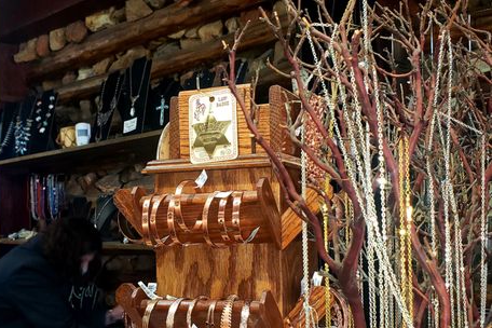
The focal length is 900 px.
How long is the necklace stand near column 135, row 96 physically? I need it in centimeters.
My estimate is 32.1 cm.
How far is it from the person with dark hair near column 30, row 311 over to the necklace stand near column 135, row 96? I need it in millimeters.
1043 mm or so.
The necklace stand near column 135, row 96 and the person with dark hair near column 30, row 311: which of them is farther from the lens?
The necklace stand is further away.
